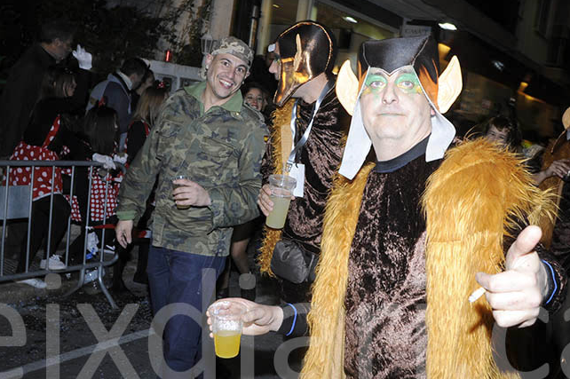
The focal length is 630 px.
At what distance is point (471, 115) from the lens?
17830 millimetres

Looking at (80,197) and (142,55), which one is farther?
(142,55)

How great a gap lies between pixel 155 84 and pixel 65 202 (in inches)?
80.4

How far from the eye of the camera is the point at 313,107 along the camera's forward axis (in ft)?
11.7

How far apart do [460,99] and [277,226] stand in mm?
15685

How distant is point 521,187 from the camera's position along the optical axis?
1.84m

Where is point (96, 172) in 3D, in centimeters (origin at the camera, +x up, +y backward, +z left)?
(15, -584, 172)

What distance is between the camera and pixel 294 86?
3566 millimetres

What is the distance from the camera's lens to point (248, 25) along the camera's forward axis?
10560 millimetres

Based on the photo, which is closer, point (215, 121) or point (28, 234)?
point (215, 121)

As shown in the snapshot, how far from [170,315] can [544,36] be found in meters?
24.1

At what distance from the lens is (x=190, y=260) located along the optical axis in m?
3.65

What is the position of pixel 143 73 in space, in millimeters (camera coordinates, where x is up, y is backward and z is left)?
(1371, -7482, 1663)

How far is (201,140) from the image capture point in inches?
146

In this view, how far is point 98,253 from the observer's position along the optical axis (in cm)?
606

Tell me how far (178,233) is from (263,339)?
229 cm

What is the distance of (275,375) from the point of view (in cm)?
494

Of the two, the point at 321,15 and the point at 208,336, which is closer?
the point at 208,336

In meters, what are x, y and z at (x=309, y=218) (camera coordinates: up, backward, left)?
(-0.16, -3.48, -0.14)

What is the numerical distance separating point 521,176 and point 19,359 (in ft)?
12.8

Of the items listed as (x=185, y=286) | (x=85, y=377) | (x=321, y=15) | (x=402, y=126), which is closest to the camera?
(x=402, y=126)

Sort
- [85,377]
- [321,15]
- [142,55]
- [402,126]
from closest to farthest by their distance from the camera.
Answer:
[402,126]
[85,377]
[142,55]
[321,15]

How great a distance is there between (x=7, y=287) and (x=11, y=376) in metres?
1.61
